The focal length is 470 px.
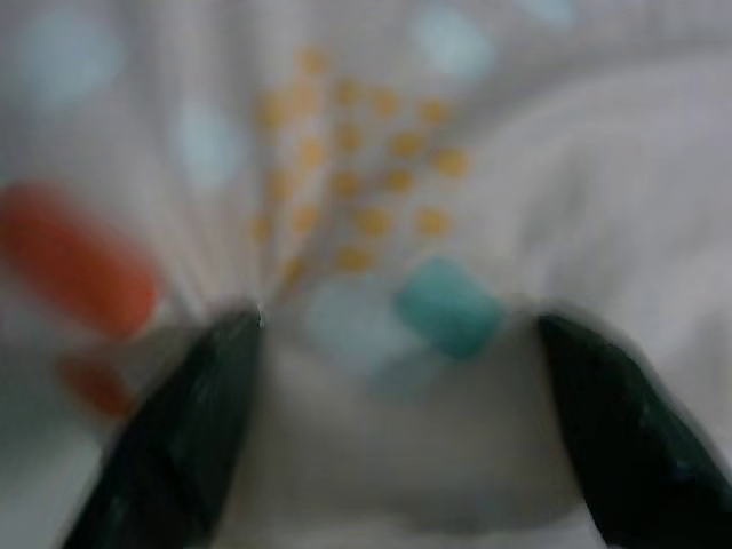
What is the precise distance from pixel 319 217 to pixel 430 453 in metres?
0.056

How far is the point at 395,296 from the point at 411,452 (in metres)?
0.033

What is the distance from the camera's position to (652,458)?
7.0 centimetres

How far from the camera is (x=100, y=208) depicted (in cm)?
9.6

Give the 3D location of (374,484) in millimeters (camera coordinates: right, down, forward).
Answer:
(1, 44, 97)

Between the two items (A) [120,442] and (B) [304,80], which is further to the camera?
(B) [304,80]

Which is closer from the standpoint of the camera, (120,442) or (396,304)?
(120,442)

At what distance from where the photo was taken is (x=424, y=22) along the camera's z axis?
0.116 meters

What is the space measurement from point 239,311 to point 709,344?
4.43 inches

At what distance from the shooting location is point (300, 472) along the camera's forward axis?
0.317 feet

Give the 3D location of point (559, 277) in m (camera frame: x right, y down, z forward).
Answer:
(0.045, 0.001, 0.109)

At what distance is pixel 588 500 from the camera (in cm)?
8.4

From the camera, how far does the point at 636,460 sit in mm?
73

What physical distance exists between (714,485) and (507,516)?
0.041 m

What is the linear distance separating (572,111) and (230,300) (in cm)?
9.3

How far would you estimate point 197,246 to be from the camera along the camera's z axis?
0.102 meters

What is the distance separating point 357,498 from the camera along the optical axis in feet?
0.315

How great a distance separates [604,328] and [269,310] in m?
0.076

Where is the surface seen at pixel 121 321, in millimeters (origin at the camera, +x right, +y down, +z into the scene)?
(-52, 10, 97)

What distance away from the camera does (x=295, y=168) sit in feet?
0.345

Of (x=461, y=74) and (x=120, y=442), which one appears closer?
(x=120, y=442)
